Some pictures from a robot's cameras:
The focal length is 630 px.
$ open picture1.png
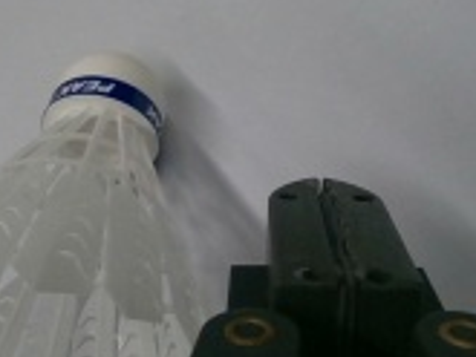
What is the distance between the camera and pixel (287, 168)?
The camera is separated from pixel (287, 168) by 5.5 inches.

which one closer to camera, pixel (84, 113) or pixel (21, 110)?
Between pixel (84, 113) and pixel (21, 110), the one that comes first in depth is pixel (84, 113).

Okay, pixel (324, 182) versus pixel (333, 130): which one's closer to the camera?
Comparing pixel (324, 182) and pixel (333, 130), the smaller distance from the camera belongs to pixel (324, 182).

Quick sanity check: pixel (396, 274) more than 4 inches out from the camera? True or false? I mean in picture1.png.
False.

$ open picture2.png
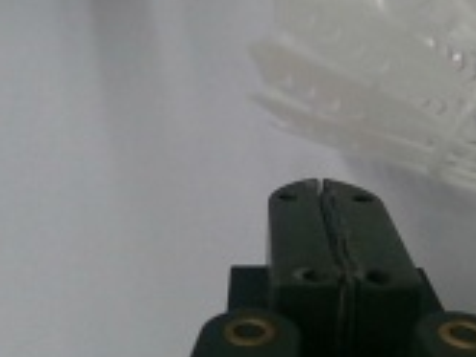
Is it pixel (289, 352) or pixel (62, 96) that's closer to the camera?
Between pixel (289, 352) and pixel (62, 96), the one closer to the camera is pixel (289, 352).

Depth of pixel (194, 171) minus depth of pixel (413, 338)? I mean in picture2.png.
Along the optical axis, pixel (194, 171) lies beyond pixel (413, 338) by 3.6 inches.

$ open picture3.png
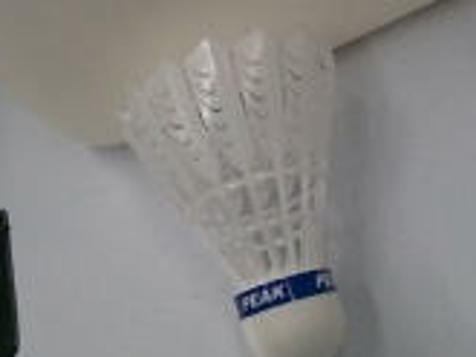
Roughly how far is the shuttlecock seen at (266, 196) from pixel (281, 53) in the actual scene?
The distance separating the shuttlecock seen at (266, 196) and pixel (281, 53) is roughly 1.6 inches.

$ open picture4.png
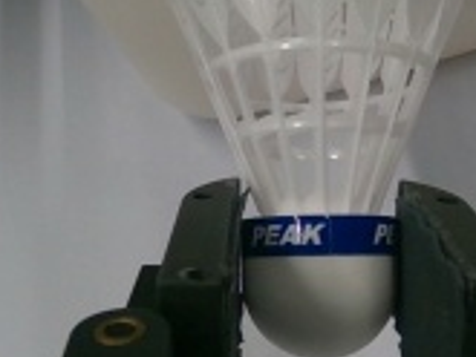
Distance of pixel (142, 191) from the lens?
The scene depth at pixel (142, 191) is 9.0 inches.

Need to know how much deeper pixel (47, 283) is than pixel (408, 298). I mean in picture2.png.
Pixel (47, 283) is more remote from the camera than pixel (408, 298) by 3.6 inches.

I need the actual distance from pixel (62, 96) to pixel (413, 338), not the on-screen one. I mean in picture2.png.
As the crow flies, pixel (62, 96) to pixel (413, 338) is 6.1 inches.

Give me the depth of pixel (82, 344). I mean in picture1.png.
The camera sees pixel (82, 344) at a depth of 4.8 inches.

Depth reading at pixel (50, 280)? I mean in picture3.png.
As far as I can tell, pixel (50, 280) is 8.1 inches from the camera.

